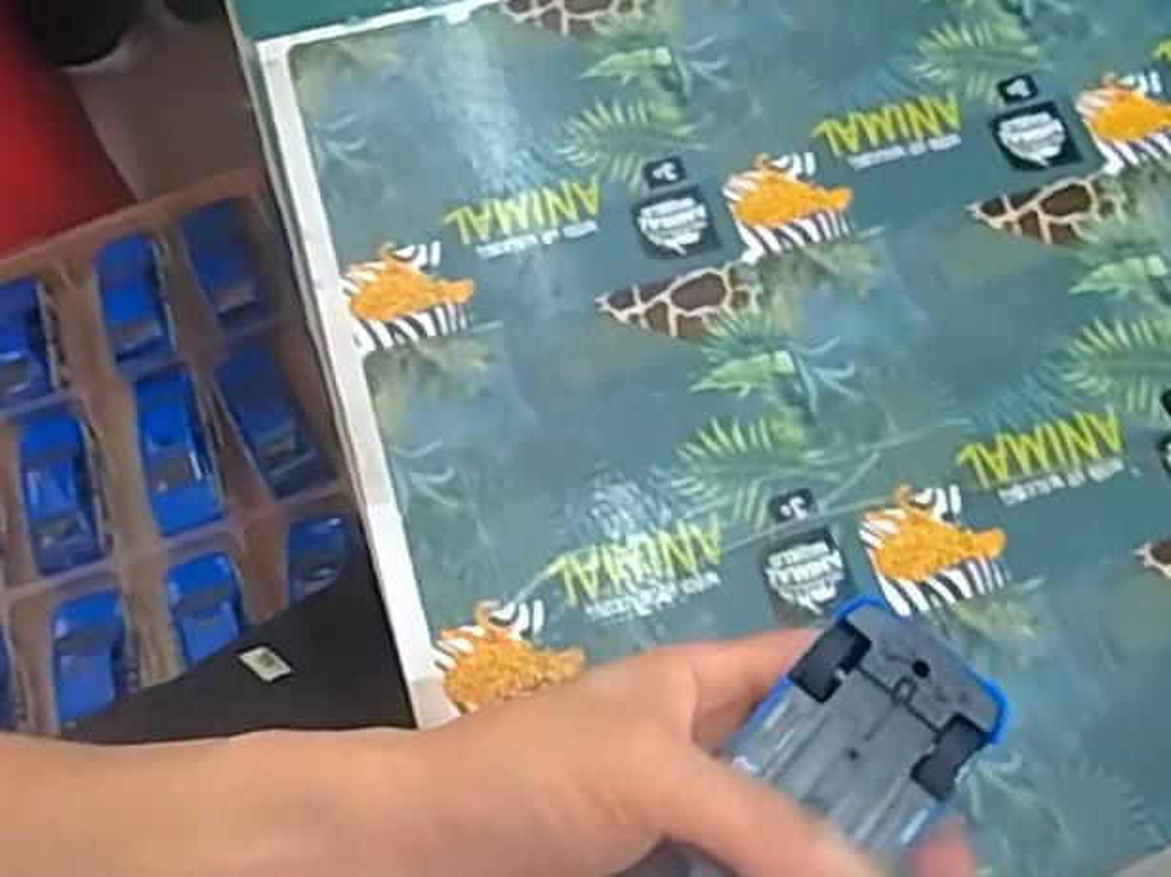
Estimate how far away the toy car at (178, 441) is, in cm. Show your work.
Edges: (153, 374), (193, 528)
Real size ≈ 11.6 cm
Size in pixels = √((193 − 153)² + (528 − 374)²) = 159 px
Focal length ≈ 1250 px
Distance = focal length × real size ÷ size in pixels = 1250 × 11.6 ÷ 159 = 91.2 cm
